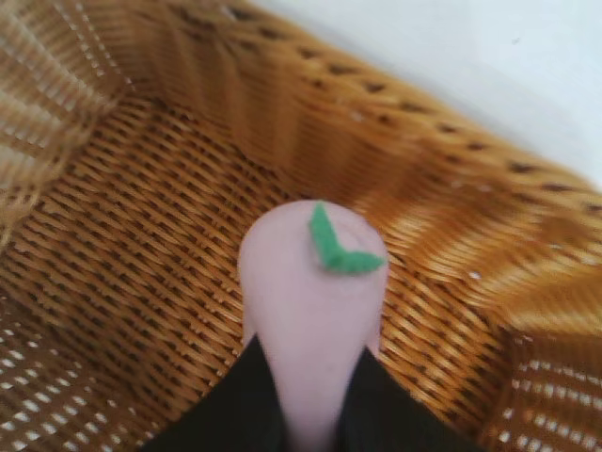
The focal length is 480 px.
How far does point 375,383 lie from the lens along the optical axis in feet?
0.27

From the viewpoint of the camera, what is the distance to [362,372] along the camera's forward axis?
8.7 centimetres

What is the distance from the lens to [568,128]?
0.22m

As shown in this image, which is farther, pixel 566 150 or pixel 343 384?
pixel 566 150

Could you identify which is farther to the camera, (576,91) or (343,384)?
(576,91)

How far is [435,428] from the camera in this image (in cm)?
7.0

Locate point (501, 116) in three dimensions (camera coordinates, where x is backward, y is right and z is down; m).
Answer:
(-0.218, 0.089, -0.045)

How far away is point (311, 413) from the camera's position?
77 mm

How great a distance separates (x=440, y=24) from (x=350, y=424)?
7.90 inches

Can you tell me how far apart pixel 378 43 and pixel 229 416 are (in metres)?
0.19

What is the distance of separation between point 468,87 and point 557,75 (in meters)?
0.04

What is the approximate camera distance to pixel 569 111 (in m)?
0.22

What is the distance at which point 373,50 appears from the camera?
0.22m

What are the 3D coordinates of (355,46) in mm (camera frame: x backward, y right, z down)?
(-223, 23, -78)

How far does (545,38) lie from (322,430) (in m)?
0.21

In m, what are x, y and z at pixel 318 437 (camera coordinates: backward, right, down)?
(-0.077, 0.002, 0.035)

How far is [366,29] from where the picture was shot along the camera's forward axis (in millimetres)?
223

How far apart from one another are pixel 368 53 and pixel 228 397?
7.20 inches

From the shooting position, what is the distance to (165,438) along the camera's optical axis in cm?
6.5

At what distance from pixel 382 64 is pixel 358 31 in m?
0.02

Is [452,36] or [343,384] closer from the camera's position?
[343,384]
